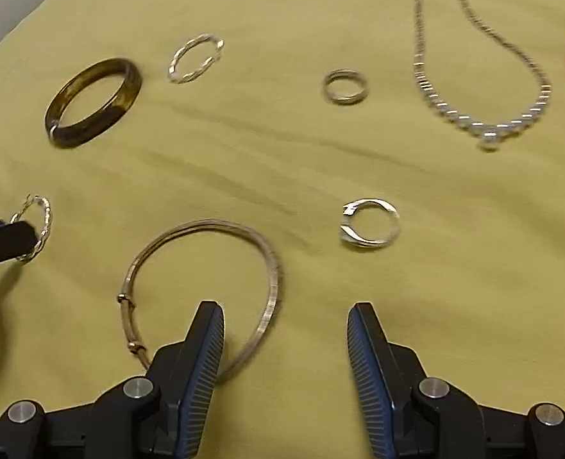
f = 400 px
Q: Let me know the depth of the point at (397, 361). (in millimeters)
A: ~89 mm.
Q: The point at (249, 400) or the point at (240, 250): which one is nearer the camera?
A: The point at (249, 400).
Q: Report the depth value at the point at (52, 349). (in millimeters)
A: ~147 mm.
